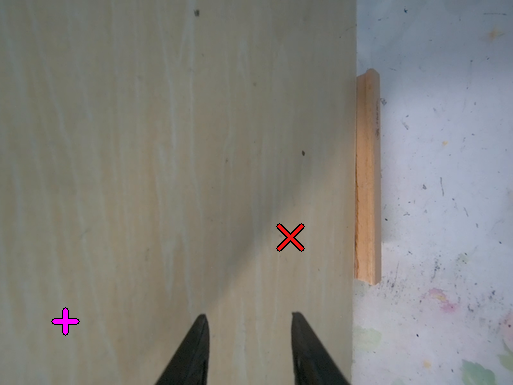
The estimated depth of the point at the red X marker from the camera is 155 millimeters.
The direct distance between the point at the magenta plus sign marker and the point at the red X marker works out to 125 millimeters.
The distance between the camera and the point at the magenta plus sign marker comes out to 69 millimeters.
